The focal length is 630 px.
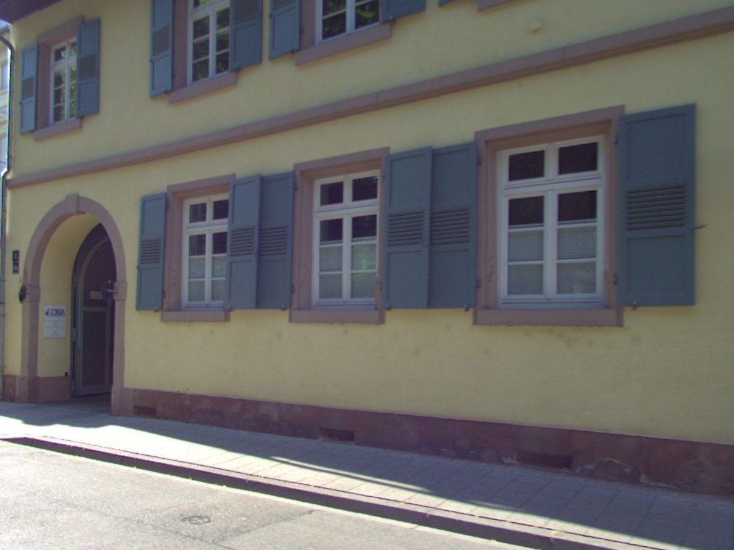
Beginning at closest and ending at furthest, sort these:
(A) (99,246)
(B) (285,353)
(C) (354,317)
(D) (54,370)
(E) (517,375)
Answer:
(E) (517,375), (C) (354,317), (B) (285,353), (D) (54,370), (A) (99,246)

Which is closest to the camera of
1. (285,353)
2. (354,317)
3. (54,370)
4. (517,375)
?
(517,375)

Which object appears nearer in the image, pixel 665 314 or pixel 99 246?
pixel 665 314

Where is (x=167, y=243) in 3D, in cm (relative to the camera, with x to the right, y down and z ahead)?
(-326, -50, 1004)

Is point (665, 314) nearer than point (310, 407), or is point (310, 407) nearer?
point (665, 314)

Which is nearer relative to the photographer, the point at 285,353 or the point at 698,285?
the point at 698,285

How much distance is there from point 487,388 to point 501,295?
1033 mm

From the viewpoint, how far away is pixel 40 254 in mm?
11976

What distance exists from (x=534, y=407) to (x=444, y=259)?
1867mm

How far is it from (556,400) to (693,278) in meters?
1.69

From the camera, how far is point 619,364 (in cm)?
660

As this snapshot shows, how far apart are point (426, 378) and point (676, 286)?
8.86 feet

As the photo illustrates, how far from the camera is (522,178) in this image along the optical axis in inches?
295

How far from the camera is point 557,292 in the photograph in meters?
7.19

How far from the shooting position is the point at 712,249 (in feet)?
20.7

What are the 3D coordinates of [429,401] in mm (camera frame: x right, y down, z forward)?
(721, 1446, 7519)

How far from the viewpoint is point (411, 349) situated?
7689mm

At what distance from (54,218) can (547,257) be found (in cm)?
909

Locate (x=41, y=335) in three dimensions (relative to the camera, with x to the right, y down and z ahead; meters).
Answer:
(-6.64, 1.19, 12.12)

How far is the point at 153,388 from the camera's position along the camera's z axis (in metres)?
9.91

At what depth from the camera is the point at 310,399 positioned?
8357 millimetres

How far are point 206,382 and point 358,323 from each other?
283 cm

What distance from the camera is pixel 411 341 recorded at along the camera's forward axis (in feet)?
25.2
